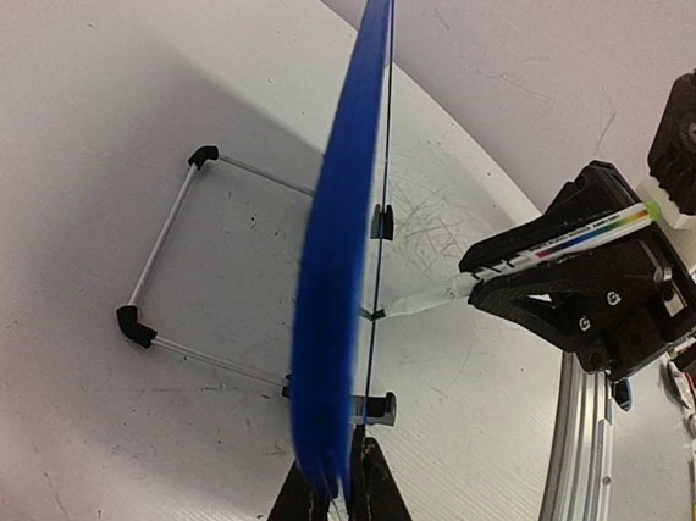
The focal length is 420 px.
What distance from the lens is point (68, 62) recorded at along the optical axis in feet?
0.86

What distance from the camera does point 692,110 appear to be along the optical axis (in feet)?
0.36

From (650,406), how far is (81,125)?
2.809ft

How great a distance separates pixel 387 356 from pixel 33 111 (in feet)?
1.04

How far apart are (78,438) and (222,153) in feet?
0.76

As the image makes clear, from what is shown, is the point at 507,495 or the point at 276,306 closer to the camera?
the point at 276,306

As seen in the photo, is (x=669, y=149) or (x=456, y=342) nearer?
(x=669, y=149)

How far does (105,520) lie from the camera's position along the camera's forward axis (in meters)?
0.14

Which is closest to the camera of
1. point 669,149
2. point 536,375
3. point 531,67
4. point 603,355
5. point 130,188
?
point 669,149

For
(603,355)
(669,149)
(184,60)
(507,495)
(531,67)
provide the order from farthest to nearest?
(531,67), (184,60), (507,495), (603,355), (669,149)

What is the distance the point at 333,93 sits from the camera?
0.47 m

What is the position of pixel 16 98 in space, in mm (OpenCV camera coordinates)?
(-241, -115, 218)

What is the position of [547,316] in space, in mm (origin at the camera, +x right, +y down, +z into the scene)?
(90, 26, 172)

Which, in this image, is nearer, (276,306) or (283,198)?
(276,306)

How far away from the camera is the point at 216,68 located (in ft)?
1.20

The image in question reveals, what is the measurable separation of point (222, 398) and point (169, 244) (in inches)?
3.96

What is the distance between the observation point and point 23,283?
0.573 feet

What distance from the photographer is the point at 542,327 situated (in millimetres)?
172

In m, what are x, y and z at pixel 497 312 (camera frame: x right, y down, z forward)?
(0.061, 0.022, 0.163)

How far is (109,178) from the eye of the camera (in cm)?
23.9

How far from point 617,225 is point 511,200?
0.49m

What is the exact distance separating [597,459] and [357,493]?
434 millimetres

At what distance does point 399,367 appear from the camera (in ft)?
0.98
